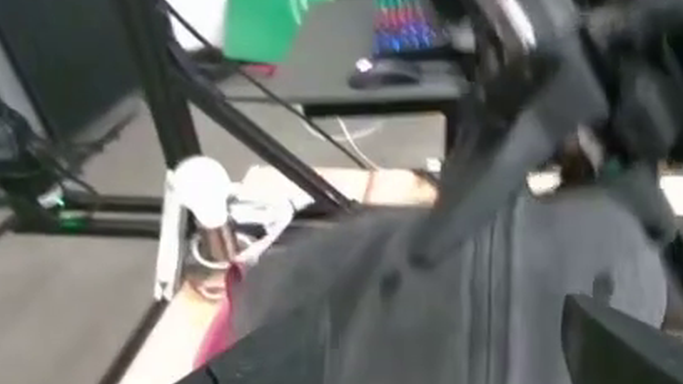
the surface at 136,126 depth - 3.26 m
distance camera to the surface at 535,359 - 0.15 m
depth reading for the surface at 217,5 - 3.68 m
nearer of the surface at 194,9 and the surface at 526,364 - the surface at 526,364
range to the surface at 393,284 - 0.17 m
